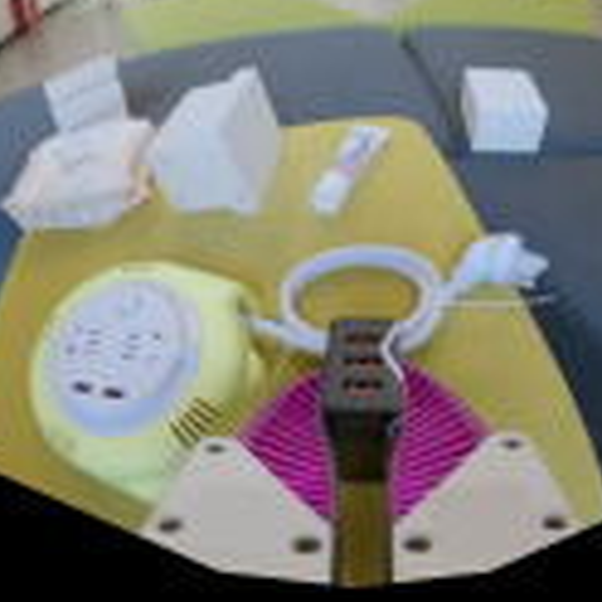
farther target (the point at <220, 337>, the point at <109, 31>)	The point at <109, 31>.
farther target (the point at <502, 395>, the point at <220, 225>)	The point at <220, 225>.
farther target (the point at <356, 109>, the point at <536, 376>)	The point at <356, 109>.
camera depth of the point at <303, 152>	36 cm.
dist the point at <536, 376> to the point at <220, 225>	24 cm.
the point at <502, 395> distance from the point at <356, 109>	41 cm.
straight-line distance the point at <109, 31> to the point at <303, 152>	317 cm.
